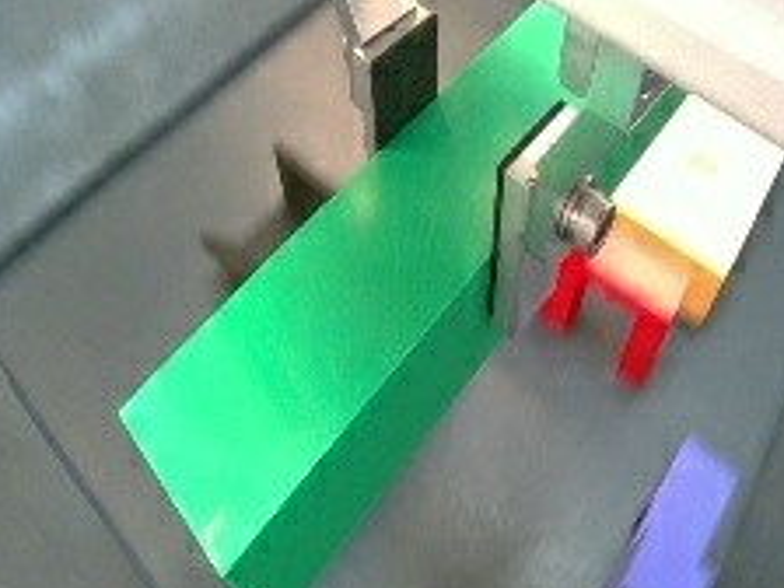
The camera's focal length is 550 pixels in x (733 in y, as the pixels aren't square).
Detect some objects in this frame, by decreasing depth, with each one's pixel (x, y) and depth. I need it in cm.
1. yellow block: [698, 190]; 40.1 cm
2. red block: [624, 271]; 35.4 cm

